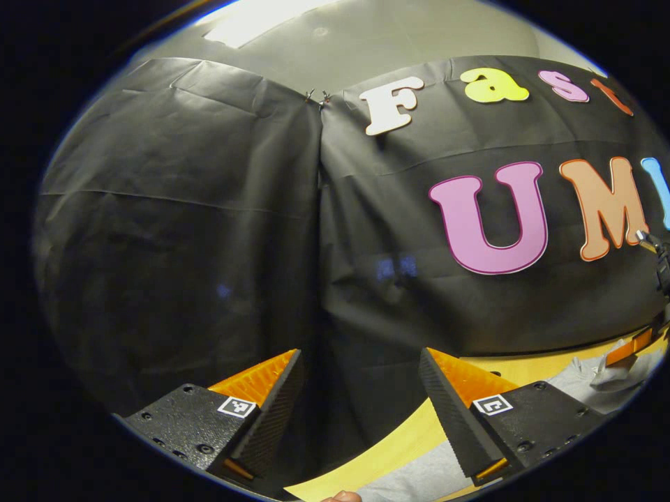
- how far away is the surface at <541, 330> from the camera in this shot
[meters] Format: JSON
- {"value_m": 0.392}
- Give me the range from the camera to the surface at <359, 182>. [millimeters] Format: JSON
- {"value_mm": 739}
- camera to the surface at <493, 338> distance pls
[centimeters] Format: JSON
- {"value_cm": 50.4}
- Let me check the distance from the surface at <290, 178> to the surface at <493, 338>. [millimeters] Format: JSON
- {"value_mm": 848}
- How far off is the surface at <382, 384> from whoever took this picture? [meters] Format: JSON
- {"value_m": 0.640}
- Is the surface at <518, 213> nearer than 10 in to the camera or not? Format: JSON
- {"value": false}
